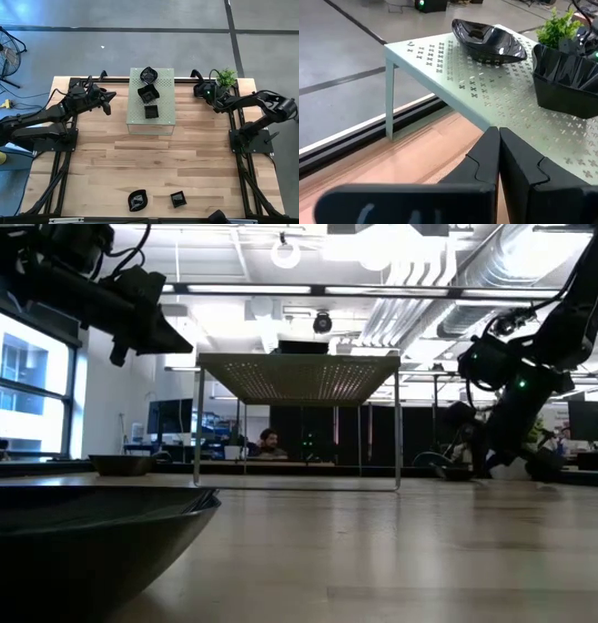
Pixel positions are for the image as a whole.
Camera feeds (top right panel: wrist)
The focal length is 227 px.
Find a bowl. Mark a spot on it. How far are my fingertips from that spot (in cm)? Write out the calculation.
Where the fingertips would meet: pixel (501, 139), depth ≈ 11.0 cm
Bowl: pixel (486, 40), depth ≈ 28.7 cm
Forward = object depth - fingertip depth = 28.7 - 11.0 = 17.7 cm
Right of the fingertips ≈ -0.3 cm
Down from the fingertips ≈ -9.5 cm
Straight-line distance = sqrt(forward^2 + right^2 + down^2) = sqrt(17.7^2 + (-0.3)^2 + (-9.5)^2) = 20.1 cm
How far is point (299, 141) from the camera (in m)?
1.256
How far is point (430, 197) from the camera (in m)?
0.034
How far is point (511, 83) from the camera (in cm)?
25.2
